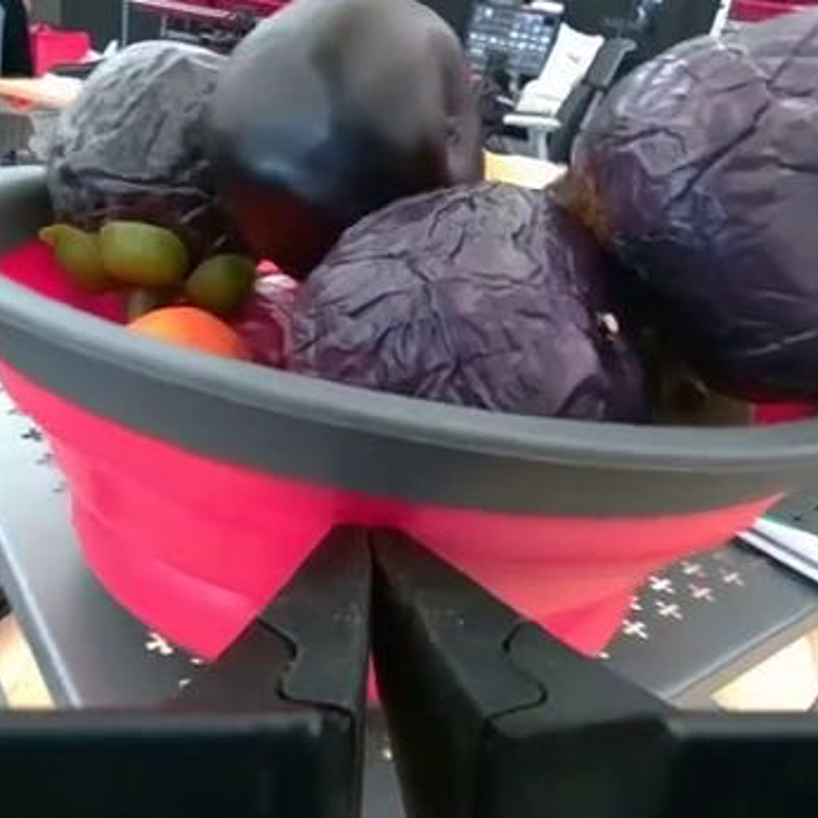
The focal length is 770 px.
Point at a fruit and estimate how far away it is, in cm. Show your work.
Location: (143, 251)
Edges: (102, 255), (187, 255)
Apparent size = 187 - 102 = 85 px
True size ≈ 1.9 cm
Depth = focal length · true size / apparent size = 770 · 1.9 / 85 = 17.2 cm
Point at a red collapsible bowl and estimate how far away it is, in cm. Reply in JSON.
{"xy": [223, 452], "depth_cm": 11.1}
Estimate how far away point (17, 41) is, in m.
2.228
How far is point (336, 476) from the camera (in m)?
0.108
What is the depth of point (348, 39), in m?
0.152
